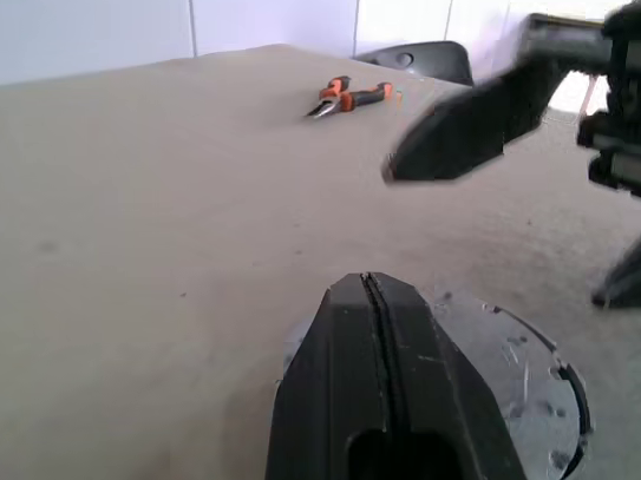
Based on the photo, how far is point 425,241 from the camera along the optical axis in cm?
29.0

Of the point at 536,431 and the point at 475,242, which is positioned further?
the point at 475,242

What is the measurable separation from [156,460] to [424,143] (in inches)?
5.55

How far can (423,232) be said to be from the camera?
11.76 inches

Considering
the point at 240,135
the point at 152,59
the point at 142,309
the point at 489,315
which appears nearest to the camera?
the point at 489,315

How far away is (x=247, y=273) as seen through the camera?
0.827 feet

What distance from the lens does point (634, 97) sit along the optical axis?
14.8cm

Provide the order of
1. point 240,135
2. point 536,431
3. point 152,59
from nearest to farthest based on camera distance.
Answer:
point 536,431 → point 240,135 → point 152,59

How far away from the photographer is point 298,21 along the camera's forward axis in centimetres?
81.5

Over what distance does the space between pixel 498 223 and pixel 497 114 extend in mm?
174

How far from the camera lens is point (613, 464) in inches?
6.69

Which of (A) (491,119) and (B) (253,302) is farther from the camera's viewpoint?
(B) (253,302)

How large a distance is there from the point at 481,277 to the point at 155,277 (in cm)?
17.9

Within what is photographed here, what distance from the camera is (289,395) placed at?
65 mm

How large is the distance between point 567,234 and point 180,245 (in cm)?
25.4

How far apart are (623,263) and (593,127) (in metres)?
0.078

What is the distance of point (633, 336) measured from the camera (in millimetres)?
232

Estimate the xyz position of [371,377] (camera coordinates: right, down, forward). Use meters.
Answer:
(0.007, 0.019, 0.062)

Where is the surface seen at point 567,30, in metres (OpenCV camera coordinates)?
(0.082, -0.070, 0.155)

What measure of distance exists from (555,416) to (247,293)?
148 mm

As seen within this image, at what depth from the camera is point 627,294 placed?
0.344 feet

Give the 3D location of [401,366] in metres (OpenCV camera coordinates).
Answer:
(0.011, 0.017, 0.064)

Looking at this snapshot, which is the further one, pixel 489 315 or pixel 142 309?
pixel 142 309
